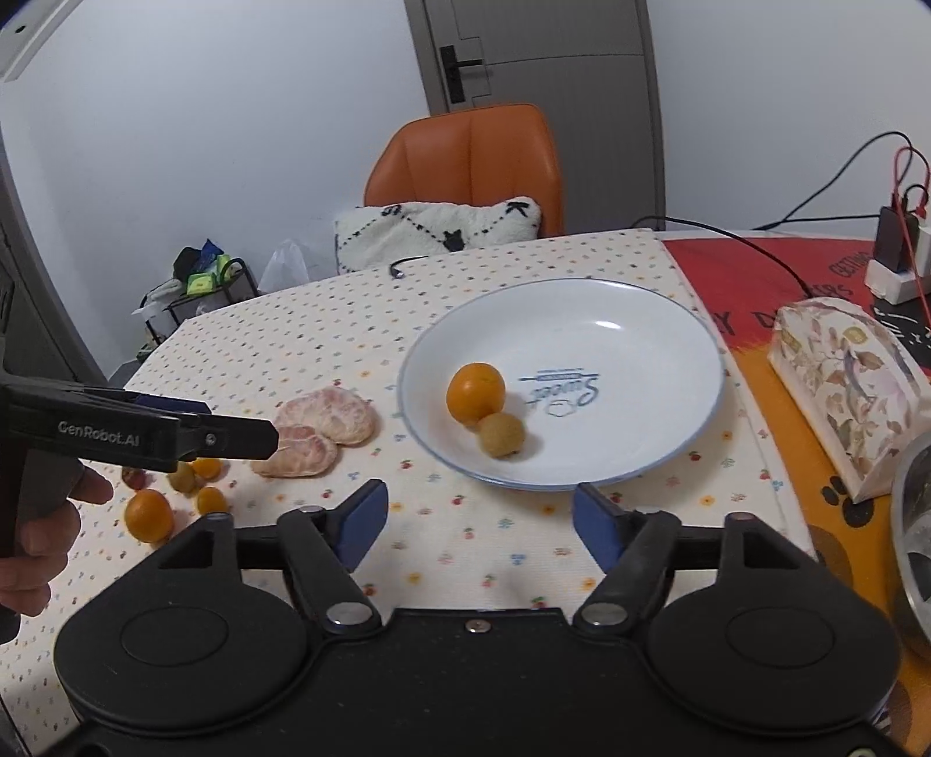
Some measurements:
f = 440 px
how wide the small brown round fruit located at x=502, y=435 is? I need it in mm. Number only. 26
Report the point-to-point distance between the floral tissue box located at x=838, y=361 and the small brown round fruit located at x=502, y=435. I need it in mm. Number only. 212
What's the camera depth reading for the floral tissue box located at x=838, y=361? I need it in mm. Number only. 193
